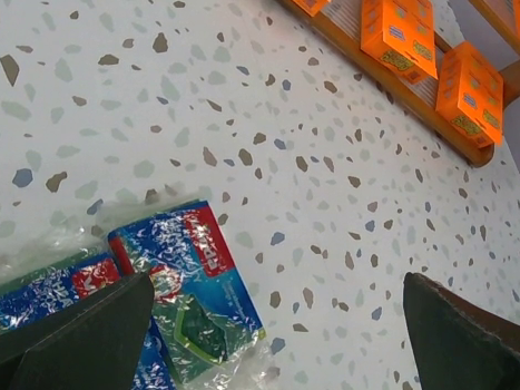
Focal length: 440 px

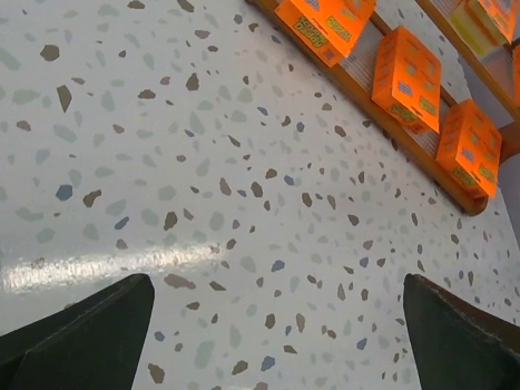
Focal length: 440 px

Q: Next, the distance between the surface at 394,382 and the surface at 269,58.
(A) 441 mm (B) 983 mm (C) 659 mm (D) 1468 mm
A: A
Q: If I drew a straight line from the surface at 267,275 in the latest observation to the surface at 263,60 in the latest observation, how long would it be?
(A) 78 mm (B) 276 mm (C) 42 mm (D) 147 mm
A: B
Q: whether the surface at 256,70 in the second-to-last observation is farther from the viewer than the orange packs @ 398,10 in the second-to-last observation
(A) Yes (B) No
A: B
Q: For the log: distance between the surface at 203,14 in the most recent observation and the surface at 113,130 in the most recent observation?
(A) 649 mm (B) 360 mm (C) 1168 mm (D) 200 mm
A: D
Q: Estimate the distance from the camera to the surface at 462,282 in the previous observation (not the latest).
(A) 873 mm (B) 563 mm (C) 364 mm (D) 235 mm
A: B
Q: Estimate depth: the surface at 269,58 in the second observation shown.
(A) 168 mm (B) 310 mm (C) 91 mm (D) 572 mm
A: D
